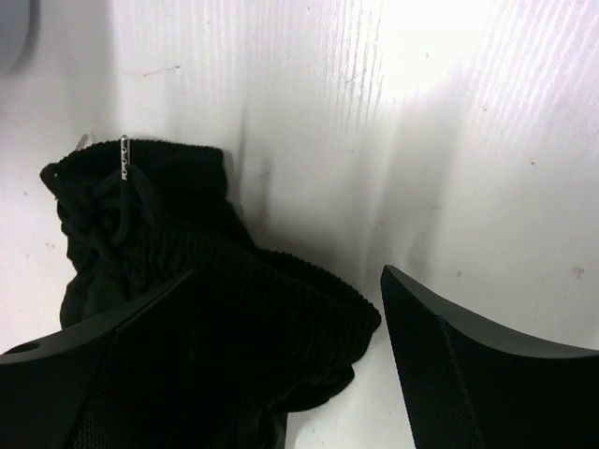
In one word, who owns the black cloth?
Unknown

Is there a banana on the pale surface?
No, there is no banana in view.

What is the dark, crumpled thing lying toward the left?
It looks like a piece of black fabric, possibly a garment.

Figure out the distance from the fingertips to the spot at (124, 178). Answer in inches. Just the number.
3.4

